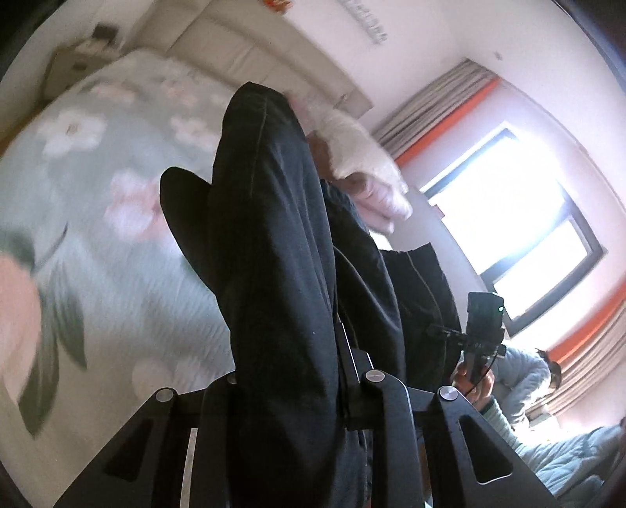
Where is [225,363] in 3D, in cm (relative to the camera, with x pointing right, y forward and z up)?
(-11.1, 28.8, -12.9)

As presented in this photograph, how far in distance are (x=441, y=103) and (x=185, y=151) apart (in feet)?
7.97

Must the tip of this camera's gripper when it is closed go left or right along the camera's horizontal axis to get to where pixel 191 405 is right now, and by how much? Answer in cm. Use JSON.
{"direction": "left", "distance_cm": 4.2}

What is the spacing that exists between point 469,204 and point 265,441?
2.33 meters

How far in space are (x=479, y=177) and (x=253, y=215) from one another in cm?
238.9

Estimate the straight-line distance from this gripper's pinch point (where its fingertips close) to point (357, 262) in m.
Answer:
0.07

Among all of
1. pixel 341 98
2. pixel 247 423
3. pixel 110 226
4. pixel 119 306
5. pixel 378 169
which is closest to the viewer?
pixel 247 423

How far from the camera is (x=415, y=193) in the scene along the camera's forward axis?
2.04 meters

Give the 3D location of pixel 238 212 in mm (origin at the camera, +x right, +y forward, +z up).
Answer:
(-28, 91, 21)

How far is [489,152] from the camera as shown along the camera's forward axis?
5.228 ft

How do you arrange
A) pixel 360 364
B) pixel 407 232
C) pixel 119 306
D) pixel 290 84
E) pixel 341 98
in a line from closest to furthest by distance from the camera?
pixel 360 364, pixel 119 306, pixel 290 84, pixel 341 98, pixel 407 232

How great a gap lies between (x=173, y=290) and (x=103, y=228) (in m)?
0.14

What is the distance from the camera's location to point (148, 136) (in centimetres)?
40.6

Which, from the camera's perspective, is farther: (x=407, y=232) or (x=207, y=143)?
(x=407, y=232)

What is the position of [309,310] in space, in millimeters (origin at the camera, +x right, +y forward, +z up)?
(0, 87, -16)

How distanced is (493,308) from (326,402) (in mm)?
402

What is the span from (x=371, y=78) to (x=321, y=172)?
4.398 feet

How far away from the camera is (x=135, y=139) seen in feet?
1.21

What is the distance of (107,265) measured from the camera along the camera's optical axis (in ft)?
0.75

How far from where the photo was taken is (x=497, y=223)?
158.6 centimetres

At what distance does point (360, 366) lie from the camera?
0.293ft

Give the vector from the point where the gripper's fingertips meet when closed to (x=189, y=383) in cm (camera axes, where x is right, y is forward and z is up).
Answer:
(-14.0, 10.3, -10.4)

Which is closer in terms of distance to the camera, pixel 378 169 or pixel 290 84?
pixel 378 169

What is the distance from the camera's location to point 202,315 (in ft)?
1.00

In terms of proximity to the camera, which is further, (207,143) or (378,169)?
(378,169)

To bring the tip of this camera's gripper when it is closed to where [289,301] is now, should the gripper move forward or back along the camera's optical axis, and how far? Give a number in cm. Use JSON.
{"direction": "back", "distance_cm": 4.8}

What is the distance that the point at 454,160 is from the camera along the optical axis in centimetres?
179.5
